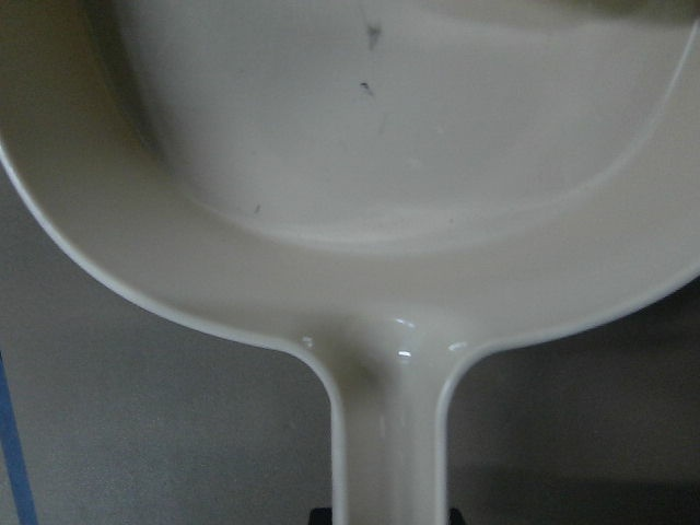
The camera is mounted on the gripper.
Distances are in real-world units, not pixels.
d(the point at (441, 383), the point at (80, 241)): 0.114 meters.
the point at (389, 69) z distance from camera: 0.173 meters.
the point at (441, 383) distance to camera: 0.150 meters.
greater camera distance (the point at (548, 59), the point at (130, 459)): The point at (130, 459).
